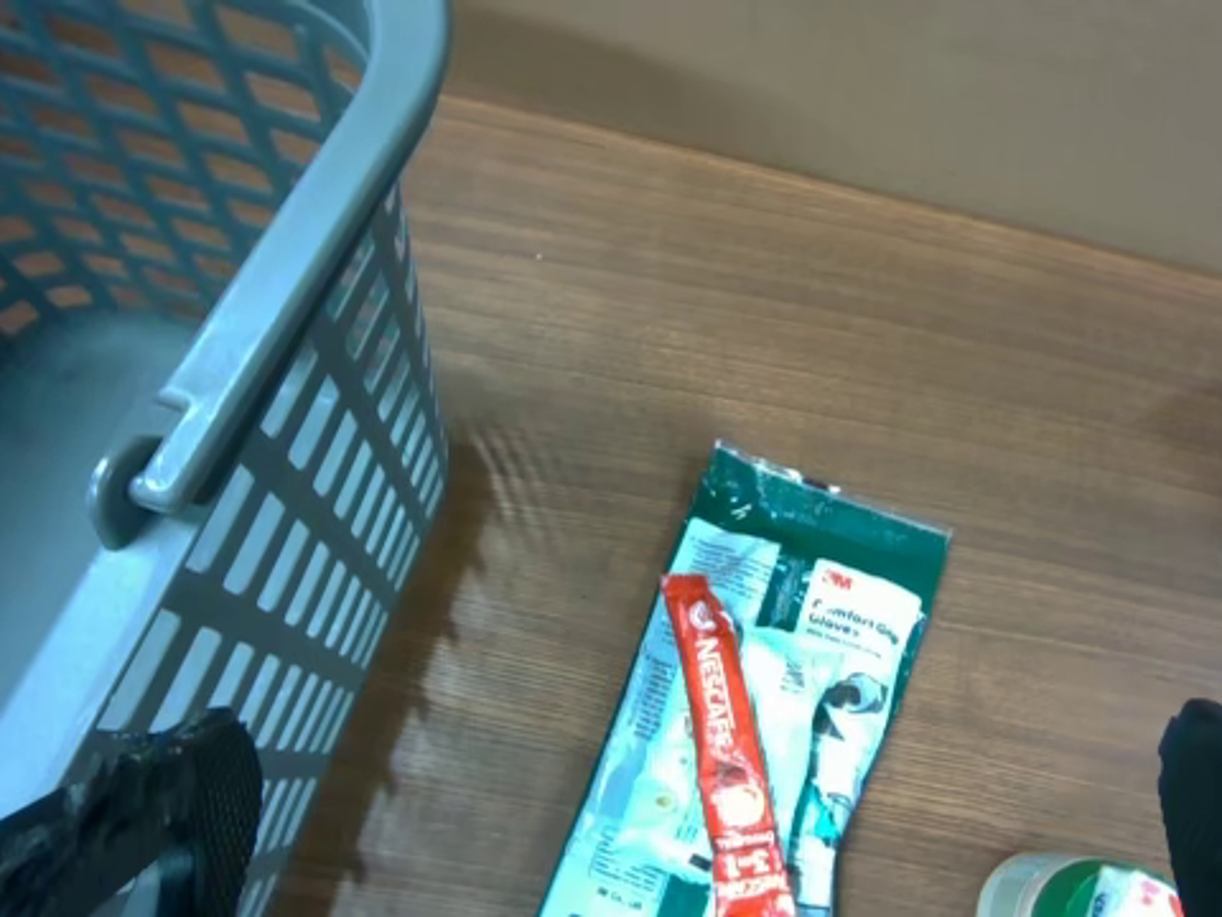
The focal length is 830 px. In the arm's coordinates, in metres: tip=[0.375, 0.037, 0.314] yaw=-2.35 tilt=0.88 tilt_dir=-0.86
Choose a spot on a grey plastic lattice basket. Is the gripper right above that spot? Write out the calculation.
Grey plastic lattice basket: at (182, 431)
Spot straight below the gripper: (660, 806)
Error right in the picture ≈ -0.100 m
Error up in the picture ≈ 0.060 m
Picture right, in the arm's axes = (cos(yaw), sin(yaw)) = (cos(-2.35), sin(-2.35)) = (-0.703, -0.711)
Picture up, in the arm's axes = (-sin(yaw), cos(yaw)) = (0.711, -0.703)
Move = error right * picture right + error up * picture up = -0.100 * (-0.703, -0.711) + 0.060 * (0.711, -0.703) = (0.113, 0.029) m
Goal = tip + move = (0.375, 0.037) + (0.113, 0.029) = (0.488, 0.066) m
Length of the move = sqrt(0.113^2 + 0.029^2) = 0.117 m
Lined up (within 0.02 m)? 0.117 >= 0.02, so no
